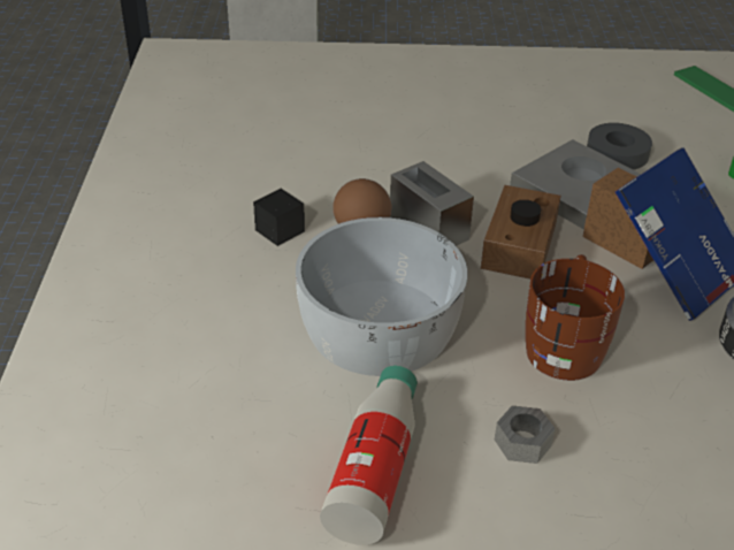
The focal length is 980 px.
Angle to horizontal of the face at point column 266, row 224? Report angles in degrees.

90

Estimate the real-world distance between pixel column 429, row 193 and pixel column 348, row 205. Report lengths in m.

0.086

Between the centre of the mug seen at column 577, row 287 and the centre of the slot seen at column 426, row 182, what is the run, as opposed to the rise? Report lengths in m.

0.212

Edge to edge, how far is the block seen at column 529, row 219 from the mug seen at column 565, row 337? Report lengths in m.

0.037

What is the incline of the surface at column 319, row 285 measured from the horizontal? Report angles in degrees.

76

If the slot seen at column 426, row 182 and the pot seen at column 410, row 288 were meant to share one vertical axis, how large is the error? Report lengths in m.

0.154

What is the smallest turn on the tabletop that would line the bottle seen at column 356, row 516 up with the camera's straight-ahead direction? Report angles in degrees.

14

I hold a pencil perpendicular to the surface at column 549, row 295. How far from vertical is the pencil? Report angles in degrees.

86

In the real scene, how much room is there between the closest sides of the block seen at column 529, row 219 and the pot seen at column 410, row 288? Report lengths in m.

0.055

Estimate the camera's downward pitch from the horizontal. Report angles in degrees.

40

